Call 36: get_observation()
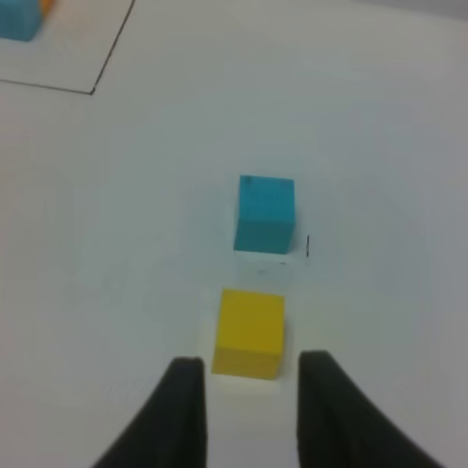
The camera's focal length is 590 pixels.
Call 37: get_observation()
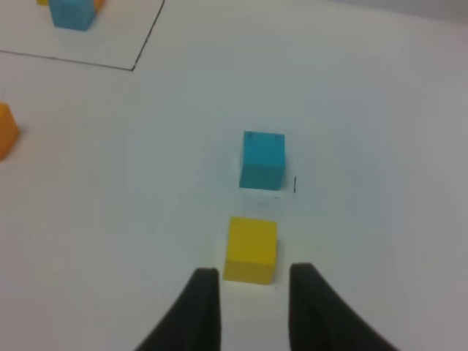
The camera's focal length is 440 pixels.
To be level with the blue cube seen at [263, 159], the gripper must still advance 28.8cm.
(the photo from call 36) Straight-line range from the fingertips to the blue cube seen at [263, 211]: 29.6cm.
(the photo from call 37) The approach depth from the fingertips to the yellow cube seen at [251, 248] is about 20.9cm.
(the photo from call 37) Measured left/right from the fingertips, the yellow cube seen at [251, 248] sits 1.1cm to the right.
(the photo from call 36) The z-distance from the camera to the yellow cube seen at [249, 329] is 35.7cm.
